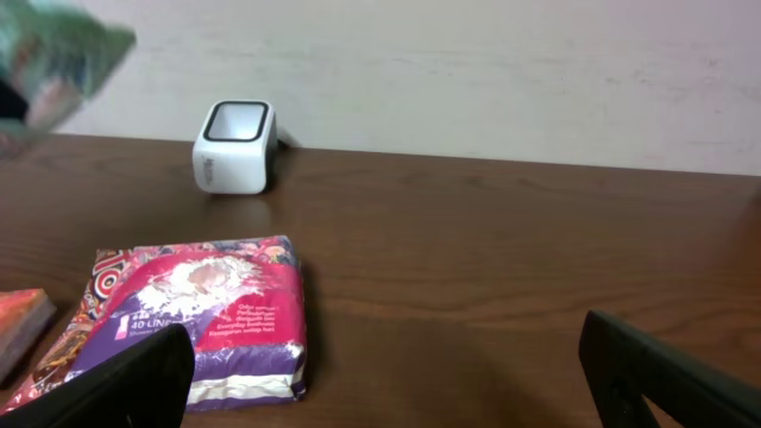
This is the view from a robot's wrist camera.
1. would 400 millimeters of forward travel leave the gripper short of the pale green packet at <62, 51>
No
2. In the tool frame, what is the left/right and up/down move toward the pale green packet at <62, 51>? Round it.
Go 19 centimeters left and 6 centimeters up.
